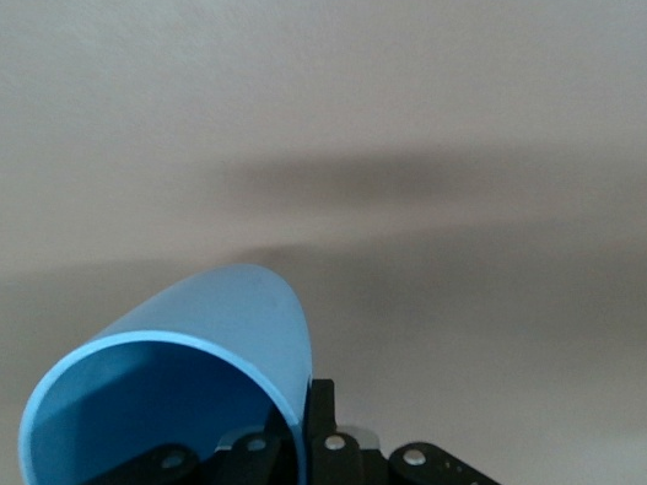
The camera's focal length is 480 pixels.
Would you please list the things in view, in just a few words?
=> Blue cup, black gripper fingers with screws, plain greyish surface
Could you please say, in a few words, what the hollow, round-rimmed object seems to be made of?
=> Smooth plastic
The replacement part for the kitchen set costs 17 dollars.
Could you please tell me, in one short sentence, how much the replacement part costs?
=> The replacement part costs 17 dollars.
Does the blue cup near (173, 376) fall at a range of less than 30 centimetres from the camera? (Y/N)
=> Y
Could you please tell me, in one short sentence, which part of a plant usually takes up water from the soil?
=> The roots usually take up water from the soil.
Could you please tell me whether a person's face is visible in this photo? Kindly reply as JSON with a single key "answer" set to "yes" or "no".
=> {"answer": "no"}
